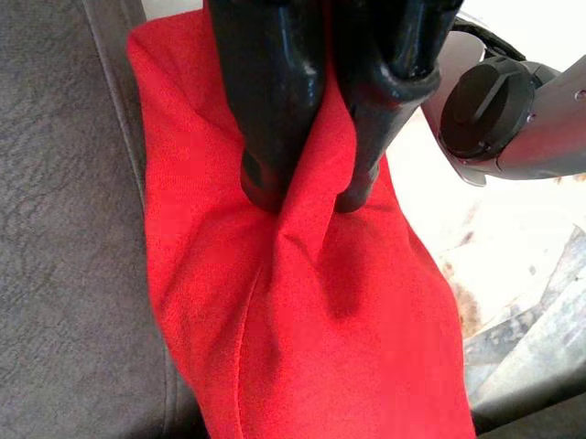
In this image, the depth of the spot at 157,370 is roughly 17.6 cm.
Measured from the camera, the farther of the spot at 403,398 and the spot at 496,117 is the spot at 496,117.
Seen from the camera, the spot at 20,349 lies at a depth of 13.2 cm.
In this image, the depth of the spot at 42,203 is roughly 12.9 cm.
From the viewpoint of this photo, the spot at 225,282 is 8.7 cm away.
The spot at 421,338 appears at a camera distance of 10.0 cm.
The distance from the spot at 421,338 to the spot at 42,203 is 13.4 cm.
